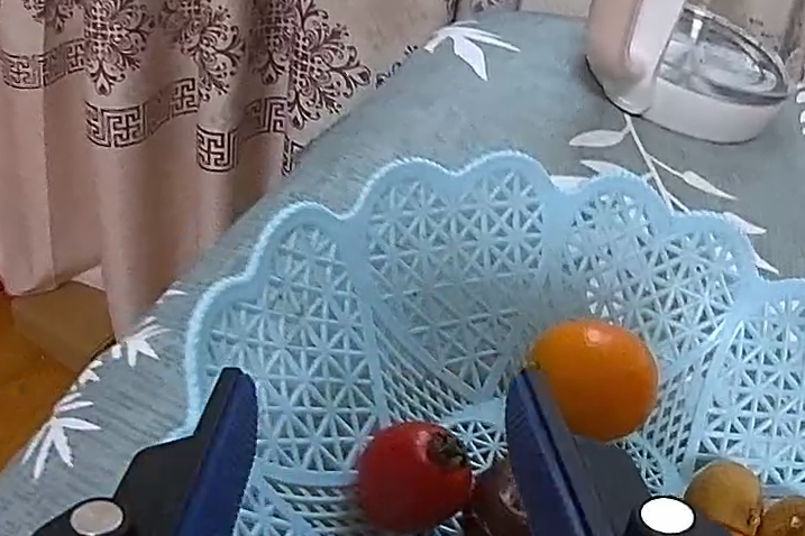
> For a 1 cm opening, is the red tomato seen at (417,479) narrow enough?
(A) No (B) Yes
A
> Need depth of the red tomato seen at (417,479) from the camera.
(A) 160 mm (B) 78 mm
A
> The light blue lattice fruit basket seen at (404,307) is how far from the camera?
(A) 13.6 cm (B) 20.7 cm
B
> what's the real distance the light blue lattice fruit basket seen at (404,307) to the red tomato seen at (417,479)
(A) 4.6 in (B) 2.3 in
B
